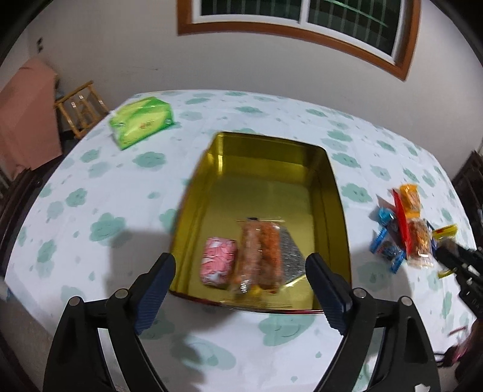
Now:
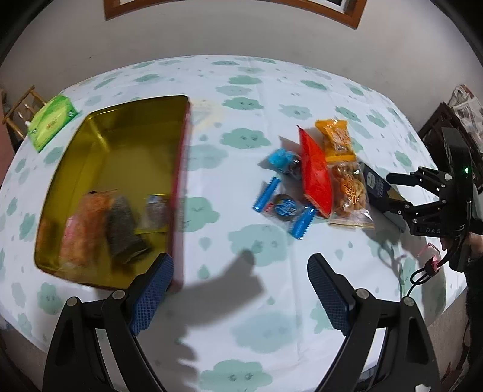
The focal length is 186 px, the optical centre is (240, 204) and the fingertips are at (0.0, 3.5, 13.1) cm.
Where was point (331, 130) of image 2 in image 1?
[408, 193]
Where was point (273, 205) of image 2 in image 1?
[383, 248]
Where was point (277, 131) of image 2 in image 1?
[374, 190]
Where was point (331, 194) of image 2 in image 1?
[411, 243]
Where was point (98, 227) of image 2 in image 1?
[273, 255]
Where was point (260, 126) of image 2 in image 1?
[363, 184]
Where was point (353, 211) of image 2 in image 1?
[422, 255]
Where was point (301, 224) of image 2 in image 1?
[396, 262]
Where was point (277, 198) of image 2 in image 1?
[385, 244]
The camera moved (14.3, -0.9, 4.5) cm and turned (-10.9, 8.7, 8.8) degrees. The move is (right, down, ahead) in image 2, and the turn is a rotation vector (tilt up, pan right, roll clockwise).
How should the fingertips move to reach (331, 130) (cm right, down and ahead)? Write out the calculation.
Same point in image 1: (408, 193)
Lens distortion: too large to triangulate
Depth: about 24.4 cm
Right of the camera: about 13.8 cm
Down from the camera: about -11.4 cm
From the fingertips = (right, down, depth) - fingertips = (13.8, -11.4, 24.4) - (0.0, 3.5, 13.1) = (13.8, -14.9, 11.3) cm
Between the fingers? no
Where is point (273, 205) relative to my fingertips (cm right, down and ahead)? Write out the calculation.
Same point in image 1: (383, 248)
Lens distortion: too large to triangulate
Depth: about 20.0 cm
Right of the camera = (x - centre x) * depth / focal length = (273 - 240) * 20.0 / 186 = 3.5 cm
Down from the camera = (y - centre y) * depth / focal length = (205 - 204) * 20.0 / 186 = 0.1 cm
From the fingertips = (right, down, depth) - fingertips = (3.5, 0.1, 20.0) - (0.0, 3.5, 13.1) = (3.5, -3.4, 6.9) cm
Between the fingers? no
